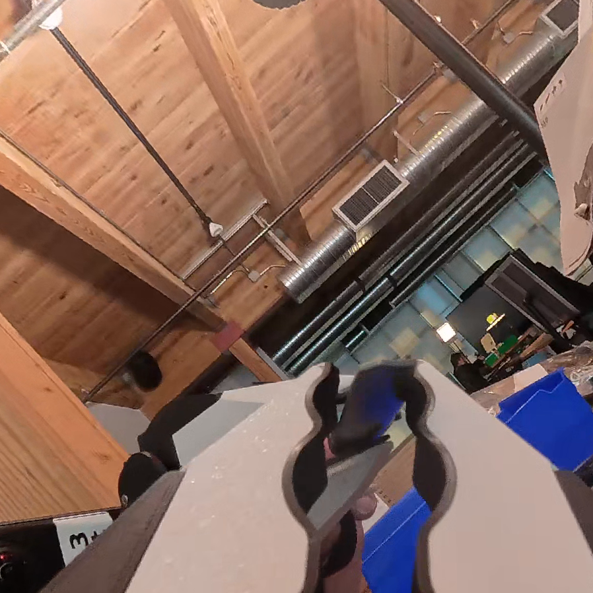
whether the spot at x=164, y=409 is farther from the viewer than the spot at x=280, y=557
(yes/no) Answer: yes
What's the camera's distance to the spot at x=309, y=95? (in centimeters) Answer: 486.0
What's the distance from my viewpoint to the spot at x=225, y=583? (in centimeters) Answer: 6.8
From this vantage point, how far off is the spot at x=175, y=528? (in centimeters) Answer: 7.9
